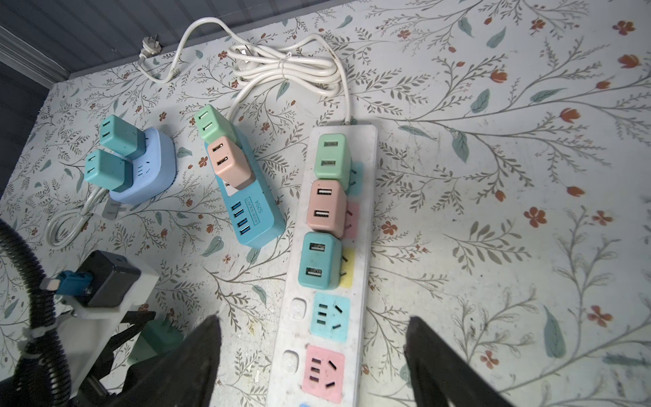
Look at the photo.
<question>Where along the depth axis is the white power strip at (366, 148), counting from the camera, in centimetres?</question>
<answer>The white power strip at (366, 148) sits about 24.2 centimetres away.</answer>
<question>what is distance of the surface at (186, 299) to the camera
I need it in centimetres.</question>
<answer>Approximately 28.6 centimetres.</answer>
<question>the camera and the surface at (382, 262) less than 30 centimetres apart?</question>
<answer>yes</answer>
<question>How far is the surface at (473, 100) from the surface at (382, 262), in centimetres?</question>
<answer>About 19.8 centimetres apart.</answer>
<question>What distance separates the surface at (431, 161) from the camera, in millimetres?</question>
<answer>The camera is 249 millimetres from the surface at (431, 161).</answer>
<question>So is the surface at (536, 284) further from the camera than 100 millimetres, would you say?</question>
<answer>yes</answer>
